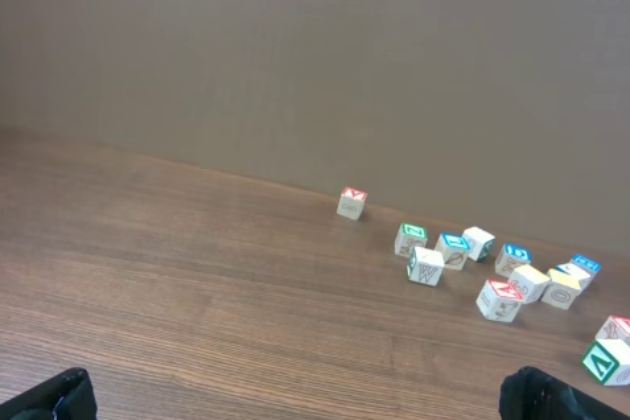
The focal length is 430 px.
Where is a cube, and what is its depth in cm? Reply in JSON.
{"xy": [614, 363], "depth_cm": 37.2}
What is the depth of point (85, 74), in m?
0.577
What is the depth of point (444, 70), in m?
0.538
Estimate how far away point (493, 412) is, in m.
0.328
